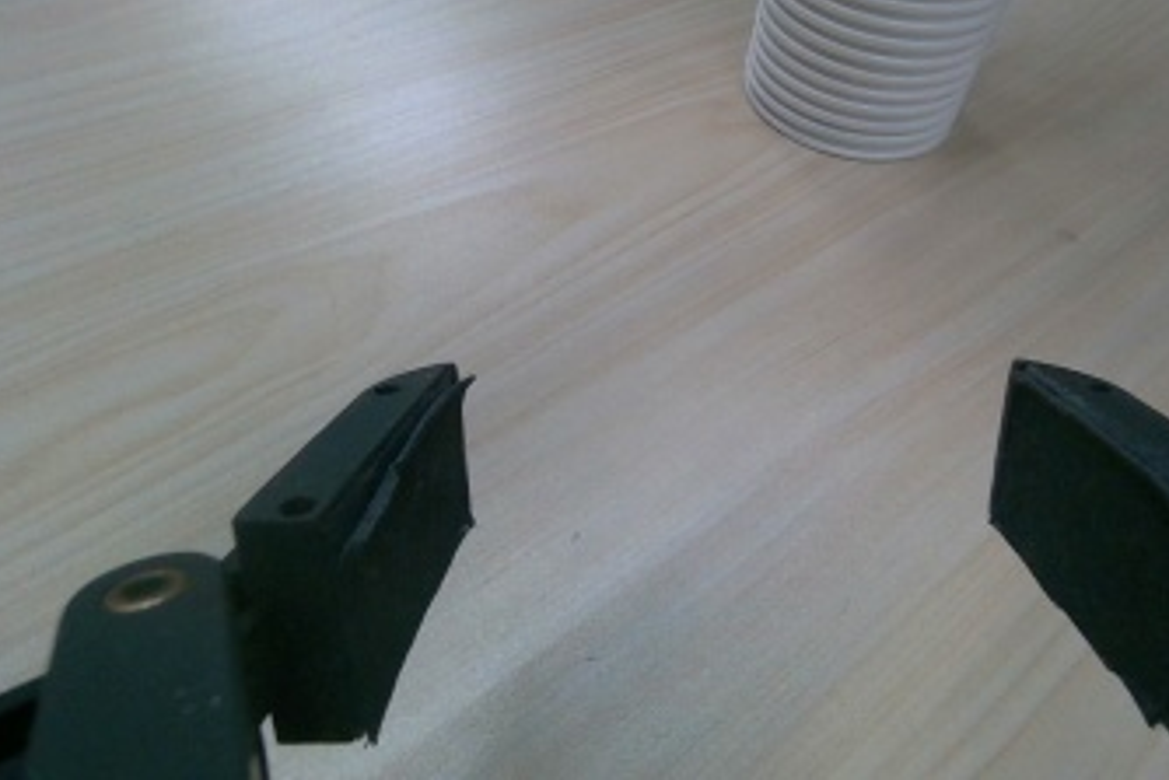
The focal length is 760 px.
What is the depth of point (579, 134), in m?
0.24
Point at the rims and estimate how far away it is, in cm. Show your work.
Location: (869, 47)
Edges: (750, 50), (981, 50)
Span in the image = 981 − 750 = 231 px
Real span ≈ 6.8 cm
Depth = focal length × real span ÷ span in the image = 760 × 6.8 ÷ 231 = 22.4 cm
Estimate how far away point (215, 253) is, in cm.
19.4
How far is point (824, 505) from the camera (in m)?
0.17
